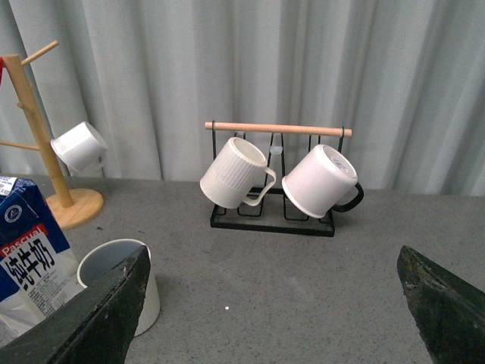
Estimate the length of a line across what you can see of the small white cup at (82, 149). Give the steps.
True size ≈ 7.9 cm
Opposite edges: (63, 161), (102, 138)
Size in pixels = √((102 - 63)² + (161 - 138)²) = 45 px
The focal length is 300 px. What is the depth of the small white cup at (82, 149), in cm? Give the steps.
Distance from the camera = focal length · true size / size in pixels = 300 · 7.9 / 45 = 52.7 cm
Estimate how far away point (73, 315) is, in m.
0.067
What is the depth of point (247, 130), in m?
0.532
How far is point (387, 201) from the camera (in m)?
0.642
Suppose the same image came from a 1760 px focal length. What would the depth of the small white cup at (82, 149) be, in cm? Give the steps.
Distance from the camera = focal length · true size / size in pixels = 1760 · 7.9 / 45 = 309.0 cm
